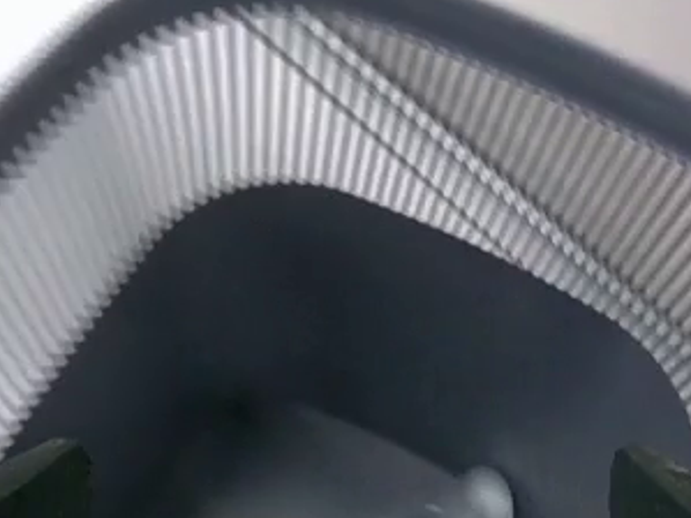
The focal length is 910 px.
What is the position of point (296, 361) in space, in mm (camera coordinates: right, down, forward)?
(-24, 51, 445)

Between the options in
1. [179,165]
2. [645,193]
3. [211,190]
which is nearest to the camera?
[645,193]

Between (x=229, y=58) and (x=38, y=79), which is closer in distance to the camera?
(x=38, y=79)

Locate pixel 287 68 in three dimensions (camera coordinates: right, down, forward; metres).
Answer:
(-0.018, -0.061, 0.299)

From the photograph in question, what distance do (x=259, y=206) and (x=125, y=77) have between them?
0.314ft

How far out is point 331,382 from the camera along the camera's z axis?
0.454 meters

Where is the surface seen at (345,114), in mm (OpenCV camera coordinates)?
(0, -49, 316)

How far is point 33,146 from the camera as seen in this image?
253 millimetres

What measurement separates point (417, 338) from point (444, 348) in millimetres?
13

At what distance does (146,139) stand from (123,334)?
3.31 inches

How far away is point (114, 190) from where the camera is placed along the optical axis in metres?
0.293

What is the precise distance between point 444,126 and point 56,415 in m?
0.166

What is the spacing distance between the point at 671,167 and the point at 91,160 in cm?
17.4

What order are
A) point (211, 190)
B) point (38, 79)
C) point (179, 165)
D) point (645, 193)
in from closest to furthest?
point (38, 79)
point (645, 193)
point (179, 165)
point (211, 190)

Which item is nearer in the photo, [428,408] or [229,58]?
[229,58]

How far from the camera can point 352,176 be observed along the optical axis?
13.43 inches

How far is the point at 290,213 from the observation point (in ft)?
1.183

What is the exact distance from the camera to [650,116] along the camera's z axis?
269 mm

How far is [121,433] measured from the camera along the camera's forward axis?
378 mm

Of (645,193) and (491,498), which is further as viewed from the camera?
(491,498)

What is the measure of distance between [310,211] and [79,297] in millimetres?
99

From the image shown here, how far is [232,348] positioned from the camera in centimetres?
42.3

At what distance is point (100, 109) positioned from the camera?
269mm
